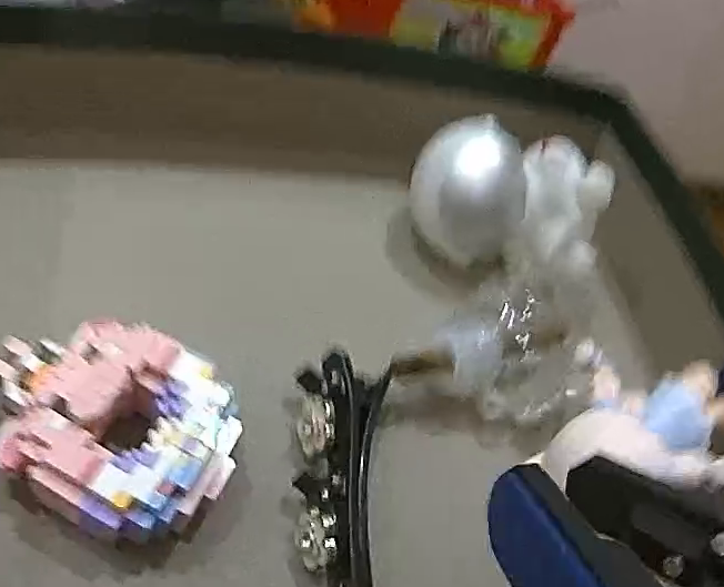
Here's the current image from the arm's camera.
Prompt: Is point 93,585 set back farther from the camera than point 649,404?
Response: no

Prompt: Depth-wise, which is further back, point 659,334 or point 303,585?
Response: point 659,334

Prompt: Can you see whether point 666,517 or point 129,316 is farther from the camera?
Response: point 129,316

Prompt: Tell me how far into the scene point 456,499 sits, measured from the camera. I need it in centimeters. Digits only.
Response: 19.5

